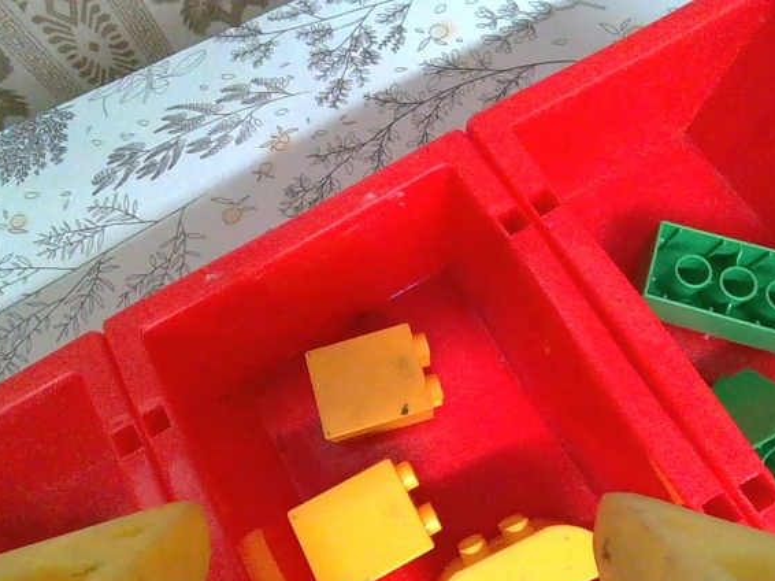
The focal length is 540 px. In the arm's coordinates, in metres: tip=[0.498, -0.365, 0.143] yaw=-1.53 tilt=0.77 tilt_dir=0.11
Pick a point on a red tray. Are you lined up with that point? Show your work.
Red tray: at (285, 252)
Going straight down, the gripper lands at: (418, 516)
Offset right in the image ≈ -0.034 m
Offset up in the image ≈ 0.072 m
Image right, in the arm's axes = (cos(yaw), sin(yaw)) = (cos(-1.53), sin(-1.53)) = (0.041, -0.999)
Image up, in the arm's axes = (-sin(yaw), cos(yaw)) = (0.999, 0.041)
Move = offset right × image right + offset up × image up = -0.034 × (0.041, -0.999) + 0.072 × (0.999, 0.041) = (0.071, 0.037) m
Goal = tip + move = (0.498, -0.365) + (0.071, 0.037) = (0.569, -0.328) m
Length of the move = √(0.071² + 0.037²) = 0.080 m
Lined up (within 0.02 m)? 0.080 ≥ 0.02, so no
